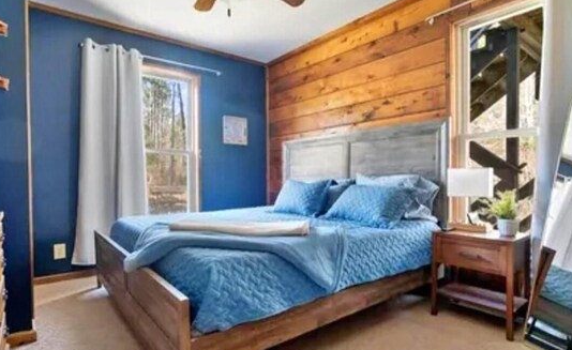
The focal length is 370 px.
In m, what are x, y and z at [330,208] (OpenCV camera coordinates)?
(0.38, 0.28, 3.20)

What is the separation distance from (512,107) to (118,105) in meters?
3.44

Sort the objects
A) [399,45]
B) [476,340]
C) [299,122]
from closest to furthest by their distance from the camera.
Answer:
[476,340] → [399,45] → [299,122]

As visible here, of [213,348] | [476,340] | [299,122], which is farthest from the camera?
[299,122]

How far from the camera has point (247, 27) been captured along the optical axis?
3716 millimetres

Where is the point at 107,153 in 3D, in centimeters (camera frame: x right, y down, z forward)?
(-174, -21, 352)

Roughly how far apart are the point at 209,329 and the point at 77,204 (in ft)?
8.17

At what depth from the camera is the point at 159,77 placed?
4.07 meters

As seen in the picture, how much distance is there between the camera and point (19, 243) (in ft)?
6.92

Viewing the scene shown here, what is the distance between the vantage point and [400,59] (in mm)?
3345

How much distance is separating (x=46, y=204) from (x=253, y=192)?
2.35 metres

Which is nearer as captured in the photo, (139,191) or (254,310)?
(254,310)

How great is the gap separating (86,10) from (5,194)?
2022mm

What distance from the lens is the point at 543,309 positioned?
2.20 m

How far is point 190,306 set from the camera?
1.61 m

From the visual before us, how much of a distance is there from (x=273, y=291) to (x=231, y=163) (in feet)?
9.79

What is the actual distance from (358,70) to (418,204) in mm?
1543

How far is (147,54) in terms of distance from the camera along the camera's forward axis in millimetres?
3872

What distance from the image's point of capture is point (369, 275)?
7.59 ft

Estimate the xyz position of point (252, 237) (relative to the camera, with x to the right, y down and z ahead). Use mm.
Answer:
(-187, 339, 2027)

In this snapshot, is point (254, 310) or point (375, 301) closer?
point (254, 310)

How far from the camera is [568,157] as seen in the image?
2.21 meters

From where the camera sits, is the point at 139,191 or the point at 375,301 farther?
the point at 139,191
